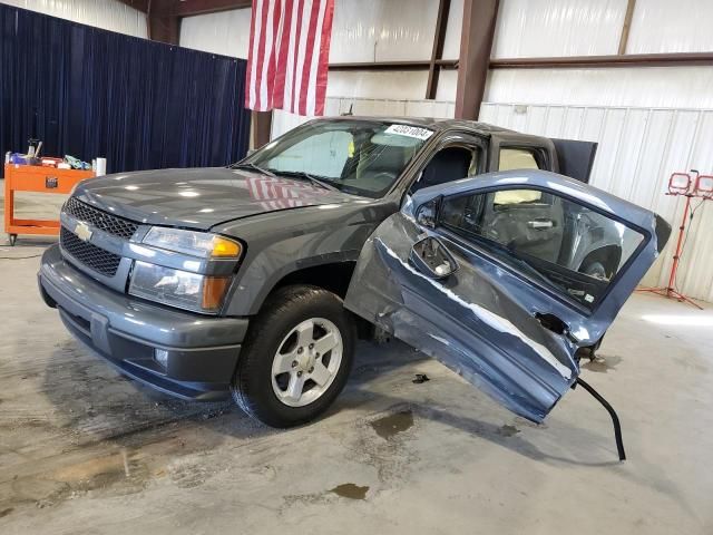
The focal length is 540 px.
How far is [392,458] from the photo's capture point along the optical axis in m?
2.55

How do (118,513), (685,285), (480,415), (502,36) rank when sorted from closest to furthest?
1. (118,513)
2. (480,415)
3. (685,285)
4. (502,36)

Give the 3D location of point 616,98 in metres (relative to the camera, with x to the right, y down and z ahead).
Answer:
(3.75, -2.43, 7.72)

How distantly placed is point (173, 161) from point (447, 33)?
6911 mm

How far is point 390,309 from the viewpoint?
8.36 ft

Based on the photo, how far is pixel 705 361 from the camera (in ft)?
14.9

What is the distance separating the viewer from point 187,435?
2.55 meters

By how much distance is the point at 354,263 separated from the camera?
276 centimetres

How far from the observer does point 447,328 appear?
2.44 metres

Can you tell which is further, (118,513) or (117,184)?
(117,184)

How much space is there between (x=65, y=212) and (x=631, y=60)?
7.54 metres

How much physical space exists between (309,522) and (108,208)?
64.1 inches

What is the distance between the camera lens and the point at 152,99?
39.2 ft

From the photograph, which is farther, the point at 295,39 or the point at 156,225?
the point at 295,39

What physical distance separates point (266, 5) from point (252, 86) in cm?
146

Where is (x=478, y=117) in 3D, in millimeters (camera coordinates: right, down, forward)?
(2083, -2559, 9141)

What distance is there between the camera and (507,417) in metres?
3.11

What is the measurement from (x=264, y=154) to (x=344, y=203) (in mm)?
1287

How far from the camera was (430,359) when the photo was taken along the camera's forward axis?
383cm

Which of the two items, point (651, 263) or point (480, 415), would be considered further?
point (480, 415)

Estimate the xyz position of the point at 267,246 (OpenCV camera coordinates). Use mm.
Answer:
(-384, -89, 2318)

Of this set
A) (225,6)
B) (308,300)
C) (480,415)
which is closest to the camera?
(308,300)

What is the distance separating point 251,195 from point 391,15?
9.29 meters
